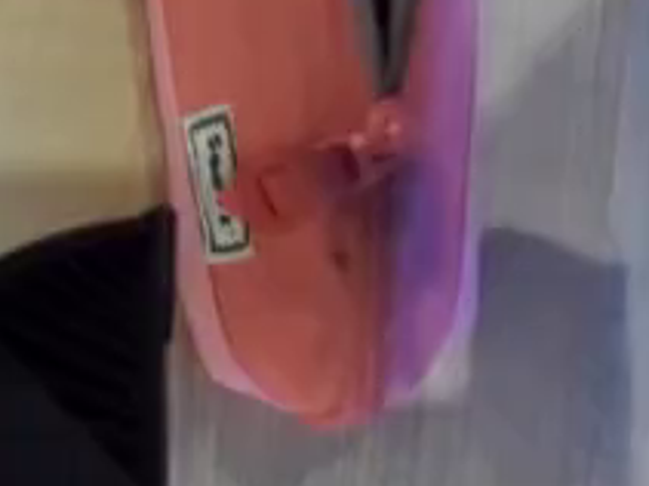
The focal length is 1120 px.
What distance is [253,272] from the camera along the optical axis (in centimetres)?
25.8

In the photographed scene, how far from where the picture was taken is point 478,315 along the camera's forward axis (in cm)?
32.7

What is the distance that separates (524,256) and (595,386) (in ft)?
0.135

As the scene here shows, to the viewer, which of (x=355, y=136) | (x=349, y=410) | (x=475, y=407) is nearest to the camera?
(x=355, y=136)

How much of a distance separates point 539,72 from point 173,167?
11.3 cm

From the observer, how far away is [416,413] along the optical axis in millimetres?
323

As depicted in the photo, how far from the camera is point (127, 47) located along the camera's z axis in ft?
1.023

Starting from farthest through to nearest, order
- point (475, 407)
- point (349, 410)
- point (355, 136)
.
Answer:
point (475, 407) → point (349, 410) → point (355, 136)

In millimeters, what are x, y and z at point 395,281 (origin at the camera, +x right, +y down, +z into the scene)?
(14, 8, 238)

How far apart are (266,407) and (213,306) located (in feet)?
0.146

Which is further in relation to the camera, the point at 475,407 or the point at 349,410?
the point at 475,407

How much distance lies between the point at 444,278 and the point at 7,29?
5.48 inches

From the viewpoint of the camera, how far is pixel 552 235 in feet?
1.087

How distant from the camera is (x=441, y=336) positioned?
289mm

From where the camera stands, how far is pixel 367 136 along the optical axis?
22.1 centimetres

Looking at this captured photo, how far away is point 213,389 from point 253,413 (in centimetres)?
1.3

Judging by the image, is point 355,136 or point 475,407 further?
point 475,407

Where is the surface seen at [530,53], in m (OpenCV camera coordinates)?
(0.059, -0.055, 0.332)

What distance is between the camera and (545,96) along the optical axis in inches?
13.10

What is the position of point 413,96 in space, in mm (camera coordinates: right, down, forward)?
(17, -29, 226)

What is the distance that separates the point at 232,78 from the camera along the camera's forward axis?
9.75 inches

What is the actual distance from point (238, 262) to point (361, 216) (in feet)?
0.151

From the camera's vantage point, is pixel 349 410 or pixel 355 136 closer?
pixel 355 136
